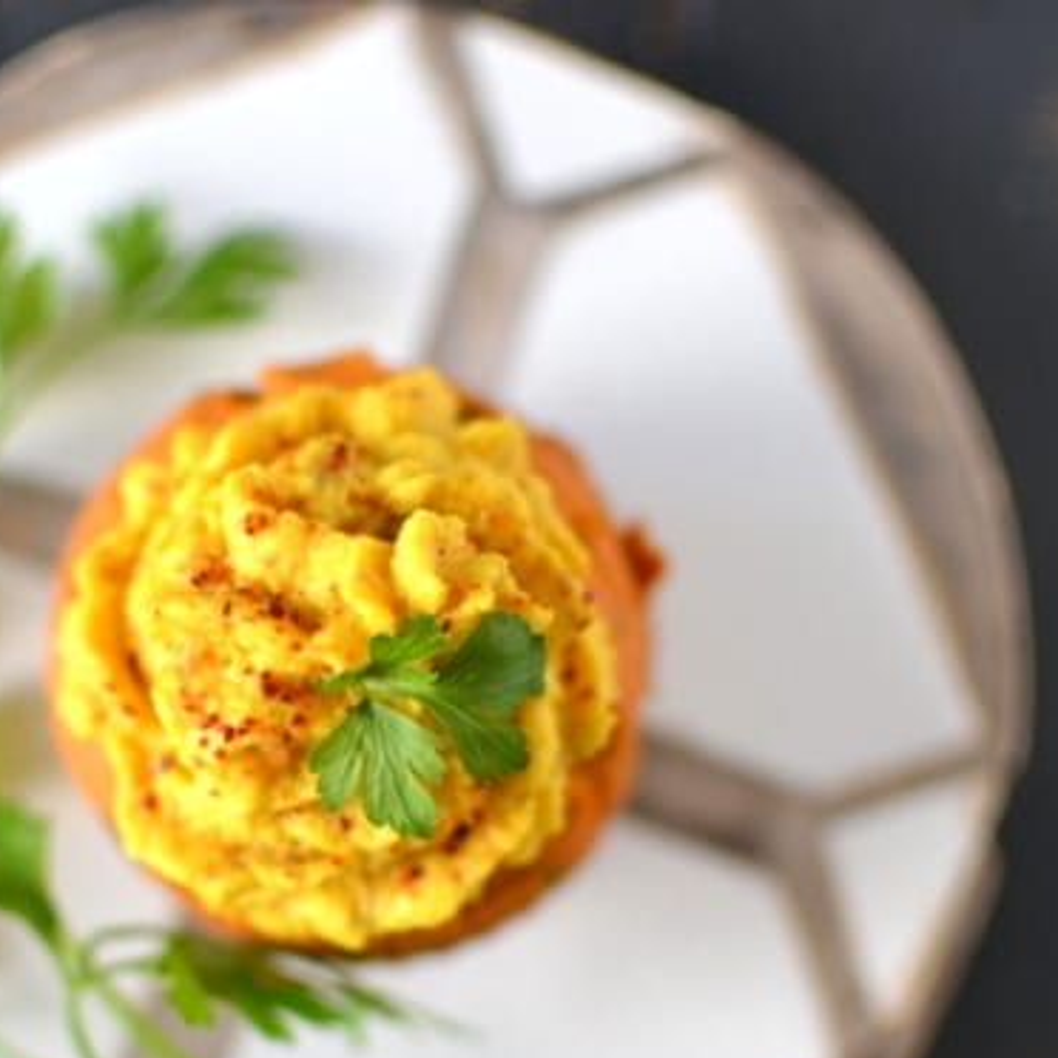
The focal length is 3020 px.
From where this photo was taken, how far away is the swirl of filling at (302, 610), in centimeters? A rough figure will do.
33 cm
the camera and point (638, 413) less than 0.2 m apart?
no
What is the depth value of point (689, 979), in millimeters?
412 mm
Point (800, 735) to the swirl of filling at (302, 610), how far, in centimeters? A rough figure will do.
10 cm
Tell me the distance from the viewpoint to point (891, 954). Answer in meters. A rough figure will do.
0.41 m
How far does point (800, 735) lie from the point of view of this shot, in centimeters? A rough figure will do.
41 cm
